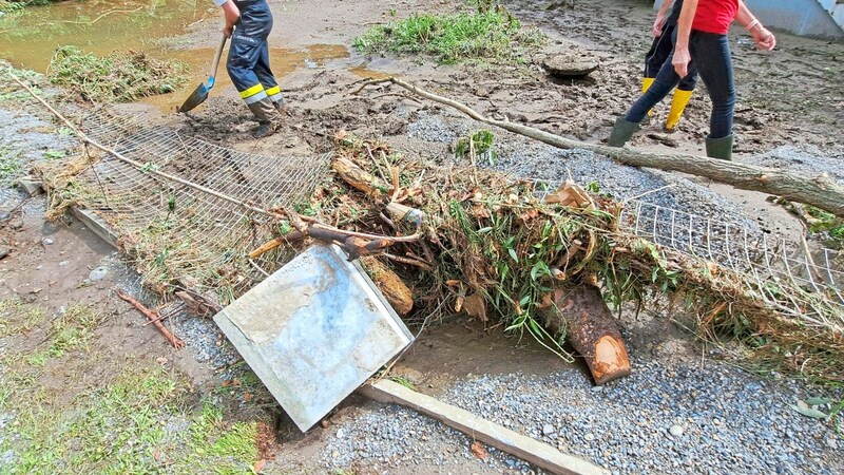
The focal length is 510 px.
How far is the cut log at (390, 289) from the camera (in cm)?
259.8
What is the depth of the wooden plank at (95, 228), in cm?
347.5
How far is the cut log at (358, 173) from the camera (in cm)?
290.8
